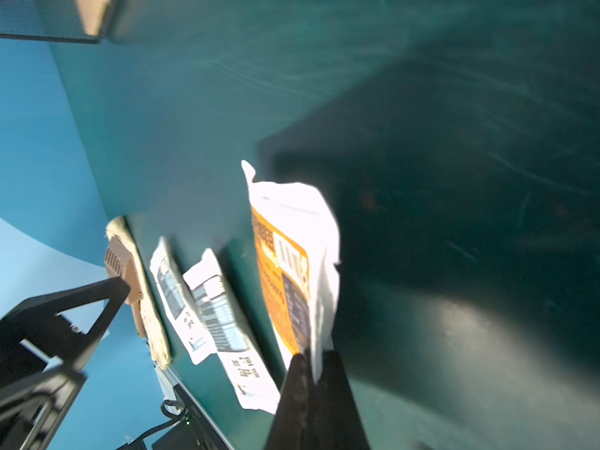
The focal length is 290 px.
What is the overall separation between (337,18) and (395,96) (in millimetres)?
32

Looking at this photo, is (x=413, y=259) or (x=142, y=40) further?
(x=142, y=40)

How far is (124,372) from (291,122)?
79.4cm

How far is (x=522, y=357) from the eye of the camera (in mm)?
86

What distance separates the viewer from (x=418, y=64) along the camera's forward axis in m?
0.081

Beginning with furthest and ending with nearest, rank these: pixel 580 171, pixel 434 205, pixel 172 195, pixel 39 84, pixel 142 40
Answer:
pixel 39 84 → pixel 172 195 → pixel 142 40 → pixel 434 205 → pixel 580 171

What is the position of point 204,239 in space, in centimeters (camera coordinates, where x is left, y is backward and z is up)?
(7.5, -23.2, -1.0)

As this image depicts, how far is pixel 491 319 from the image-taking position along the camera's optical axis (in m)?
0.089

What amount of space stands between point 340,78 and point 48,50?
2.463 feet

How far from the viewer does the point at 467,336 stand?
0.316ft

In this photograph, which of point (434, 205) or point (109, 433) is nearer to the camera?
point (434, 205)

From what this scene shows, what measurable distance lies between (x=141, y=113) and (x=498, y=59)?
0.870 feet

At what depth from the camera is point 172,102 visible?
201 millimetres

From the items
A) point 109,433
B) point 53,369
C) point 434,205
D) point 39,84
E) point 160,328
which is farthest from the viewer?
point 109,433

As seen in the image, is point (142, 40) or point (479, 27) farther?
point (142, 40)

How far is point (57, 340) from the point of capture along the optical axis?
0.232 metres

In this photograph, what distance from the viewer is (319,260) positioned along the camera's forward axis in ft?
0.256

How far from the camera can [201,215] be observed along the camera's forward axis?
0.727 ft

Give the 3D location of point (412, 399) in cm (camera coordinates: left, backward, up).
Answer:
(-4.6, -12.2, -6.6)

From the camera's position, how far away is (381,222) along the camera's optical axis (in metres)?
0.107

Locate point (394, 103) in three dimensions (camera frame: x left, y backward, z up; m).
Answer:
(-0.029, -0.090, 0.035)
